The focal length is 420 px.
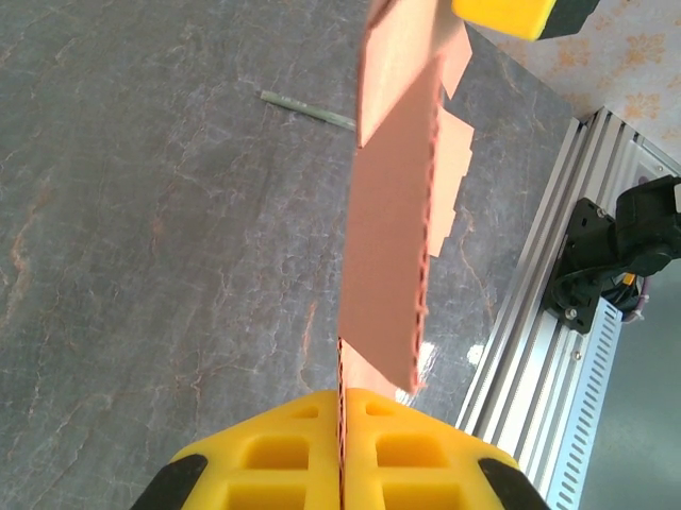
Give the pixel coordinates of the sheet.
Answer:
(388, 214)

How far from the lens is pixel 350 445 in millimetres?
66

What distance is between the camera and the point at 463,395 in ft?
1.44

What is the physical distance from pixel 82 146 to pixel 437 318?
402mm

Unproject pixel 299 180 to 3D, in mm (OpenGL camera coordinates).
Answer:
(-40, 84, -465)

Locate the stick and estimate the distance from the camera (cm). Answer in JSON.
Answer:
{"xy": [309, 111], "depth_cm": 49.3}

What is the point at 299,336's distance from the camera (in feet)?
1.33

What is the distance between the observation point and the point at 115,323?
359 mm

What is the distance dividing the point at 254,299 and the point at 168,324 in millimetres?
81

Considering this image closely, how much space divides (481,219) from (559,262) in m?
0.12

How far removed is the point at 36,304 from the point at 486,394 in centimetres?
43.9

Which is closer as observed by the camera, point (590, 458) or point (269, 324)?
point (269, 324)

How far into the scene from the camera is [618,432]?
1.608 feet

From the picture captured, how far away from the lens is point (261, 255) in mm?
422

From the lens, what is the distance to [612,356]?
0.52m

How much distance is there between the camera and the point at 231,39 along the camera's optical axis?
0.50 metres

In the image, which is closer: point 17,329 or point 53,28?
point 17,329

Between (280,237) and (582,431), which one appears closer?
(280,237)

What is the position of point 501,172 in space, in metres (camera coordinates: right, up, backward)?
(0.227, 0.114, -0.570)
